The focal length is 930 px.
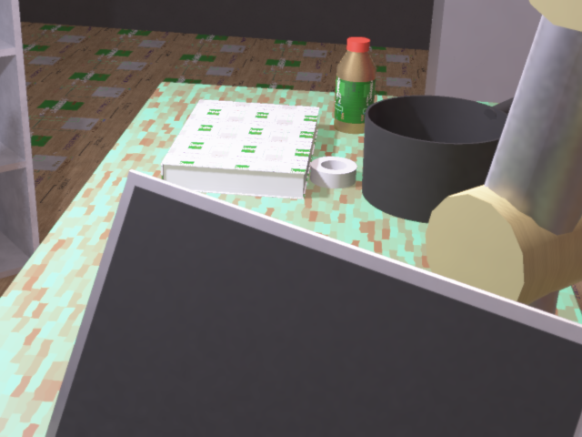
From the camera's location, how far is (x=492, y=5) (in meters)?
2.733

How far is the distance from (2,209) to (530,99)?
202.7 centimetres

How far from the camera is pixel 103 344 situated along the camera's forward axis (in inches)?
24.30

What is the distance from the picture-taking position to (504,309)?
48.5 cm

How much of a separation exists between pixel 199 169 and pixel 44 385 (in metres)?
0.399

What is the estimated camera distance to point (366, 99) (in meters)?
1.264

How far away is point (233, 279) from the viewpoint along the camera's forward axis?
572mm

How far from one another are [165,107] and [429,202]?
19.52 inches

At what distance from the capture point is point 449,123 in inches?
44.99

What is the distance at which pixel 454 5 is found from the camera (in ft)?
8.995

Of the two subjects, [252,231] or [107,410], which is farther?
[107,410]

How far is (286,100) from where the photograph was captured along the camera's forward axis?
140.6cm

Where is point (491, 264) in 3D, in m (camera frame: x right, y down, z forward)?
(0.142, 0.033, 0.661)

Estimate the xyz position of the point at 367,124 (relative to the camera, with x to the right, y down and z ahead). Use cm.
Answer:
(8.6, -10.5, 104.5)

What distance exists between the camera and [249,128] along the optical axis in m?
1.189

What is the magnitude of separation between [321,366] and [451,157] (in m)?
0.503

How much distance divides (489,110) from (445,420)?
67.1cm

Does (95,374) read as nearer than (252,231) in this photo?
No

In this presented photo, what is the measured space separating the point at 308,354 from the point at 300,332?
0.54 inches

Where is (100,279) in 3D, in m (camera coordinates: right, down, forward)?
(-0.128, 0.040, 0.627)

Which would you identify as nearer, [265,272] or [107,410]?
[265,272]
